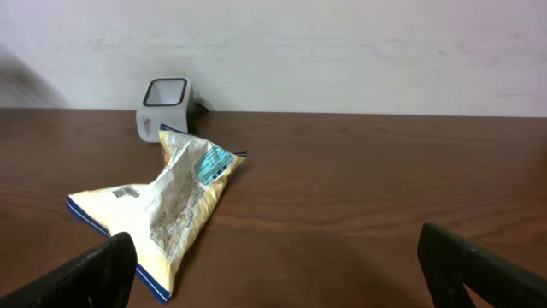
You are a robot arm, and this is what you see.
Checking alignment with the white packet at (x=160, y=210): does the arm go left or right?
That's left.

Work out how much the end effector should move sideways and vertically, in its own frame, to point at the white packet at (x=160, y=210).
Move the gripper 0.118 meters to the left and 0.105 meters down.

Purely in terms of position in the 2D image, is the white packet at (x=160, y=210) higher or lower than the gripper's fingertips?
In the 2D image, the white packet at (x=160, y=210) appears higher than the gripper's fingertips.

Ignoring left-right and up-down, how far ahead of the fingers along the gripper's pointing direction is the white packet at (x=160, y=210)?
That'd be 0.168 meters.

